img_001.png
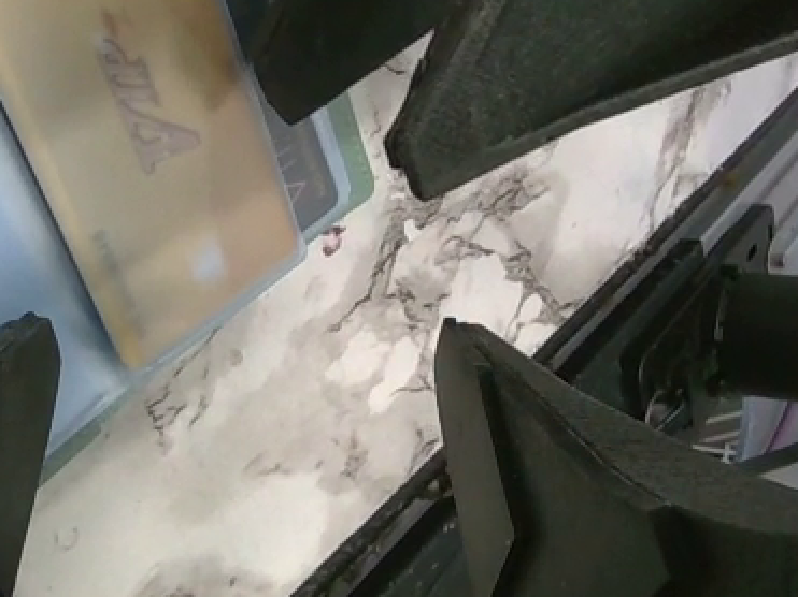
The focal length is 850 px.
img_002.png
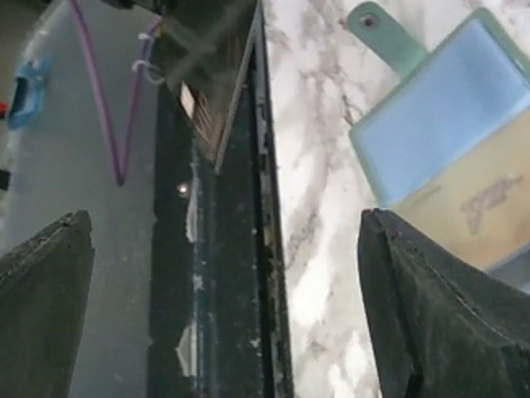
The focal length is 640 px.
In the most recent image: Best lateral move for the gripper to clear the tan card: left.
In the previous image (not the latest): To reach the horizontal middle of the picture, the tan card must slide right.
